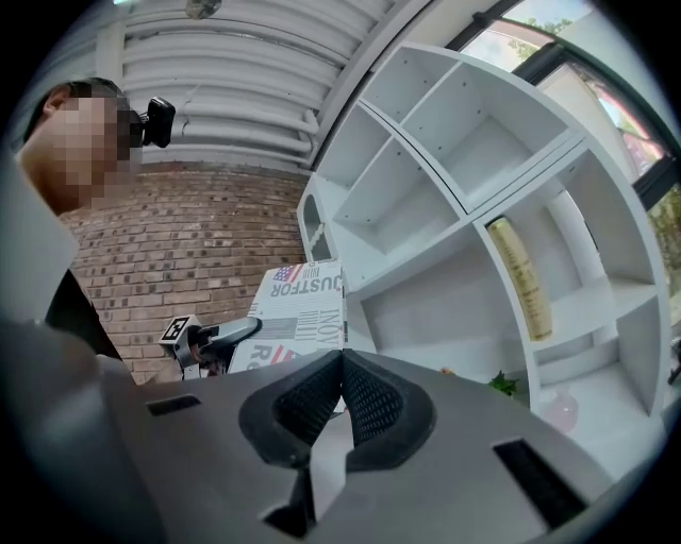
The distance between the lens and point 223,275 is 712mm.
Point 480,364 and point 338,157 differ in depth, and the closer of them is point 480,364.
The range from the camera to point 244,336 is 211mm.
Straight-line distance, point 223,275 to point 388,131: 918mm.
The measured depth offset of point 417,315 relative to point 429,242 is 340mm.
